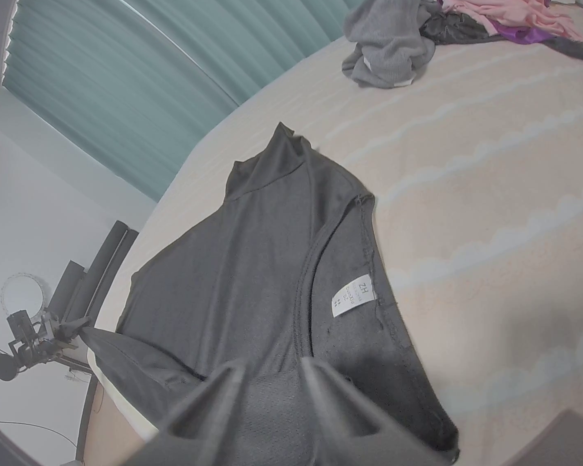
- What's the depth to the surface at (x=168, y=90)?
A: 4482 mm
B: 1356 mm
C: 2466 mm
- B
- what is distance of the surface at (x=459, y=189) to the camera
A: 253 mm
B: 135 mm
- B
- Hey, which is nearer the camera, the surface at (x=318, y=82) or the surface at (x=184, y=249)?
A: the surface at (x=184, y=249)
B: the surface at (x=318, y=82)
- A
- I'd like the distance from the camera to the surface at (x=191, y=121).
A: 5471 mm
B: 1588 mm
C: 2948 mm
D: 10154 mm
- B
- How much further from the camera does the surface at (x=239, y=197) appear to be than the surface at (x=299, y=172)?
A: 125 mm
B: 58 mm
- B
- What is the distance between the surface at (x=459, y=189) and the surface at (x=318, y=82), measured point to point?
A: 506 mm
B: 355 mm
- A
